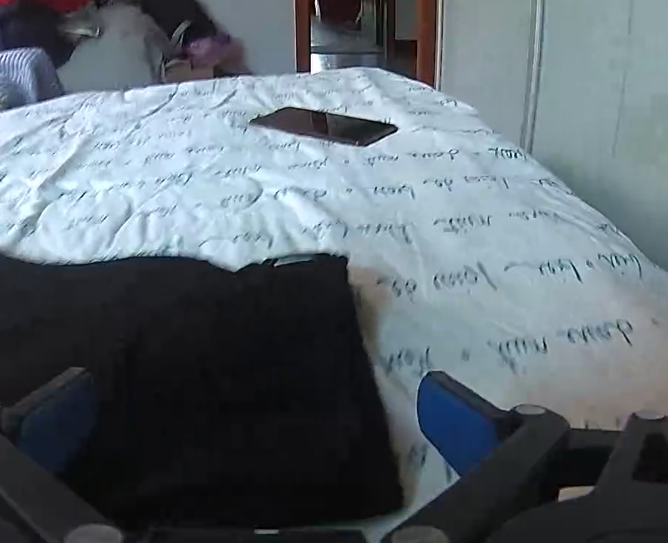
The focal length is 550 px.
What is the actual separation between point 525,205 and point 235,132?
33.0cm

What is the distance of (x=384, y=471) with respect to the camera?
205 millimetres

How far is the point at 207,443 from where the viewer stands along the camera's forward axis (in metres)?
0.201

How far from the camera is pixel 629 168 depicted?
0.712 metres

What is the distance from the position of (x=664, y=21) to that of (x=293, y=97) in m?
0.523

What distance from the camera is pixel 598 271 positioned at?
341mm

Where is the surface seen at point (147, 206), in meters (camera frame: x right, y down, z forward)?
(-0.154, -0.054, 0.435)

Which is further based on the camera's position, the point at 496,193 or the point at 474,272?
the point at 496,193

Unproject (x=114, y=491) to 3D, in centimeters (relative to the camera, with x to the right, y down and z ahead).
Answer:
(-7.9, 8.2, 18.0)

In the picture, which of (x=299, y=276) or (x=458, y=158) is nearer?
(x=299, y=276)

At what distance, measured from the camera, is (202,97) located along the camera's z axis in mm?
735

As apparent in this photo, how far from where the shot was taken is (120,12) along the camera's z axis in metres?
2.118

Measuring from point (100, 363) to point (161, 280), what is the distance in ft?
0.227

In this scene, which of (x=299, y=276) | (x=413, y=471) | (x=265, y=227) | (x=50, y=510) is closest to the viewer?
(x=50, y=510)

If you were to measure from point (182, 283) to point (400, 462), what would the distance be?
0.151m

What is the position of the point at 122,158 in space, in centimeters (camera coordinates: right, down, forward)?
(-22.0, -11.9, 53.7)

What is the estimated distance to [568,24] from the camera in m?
0.826

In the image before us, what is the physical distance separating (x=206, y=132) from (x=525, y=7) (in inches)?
30.35

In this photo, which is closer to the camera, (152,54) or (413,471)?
(413,471)

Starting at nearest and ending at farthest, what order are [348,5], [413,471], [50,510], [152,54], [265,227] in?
[50,510], [413,471], [265,227], [152,54], [348,5]

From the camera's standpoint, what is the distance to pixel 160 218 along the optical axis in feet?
1.362

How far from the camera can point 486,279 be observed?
337 millimetres

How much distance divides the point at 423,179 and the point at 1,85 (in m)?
1.152
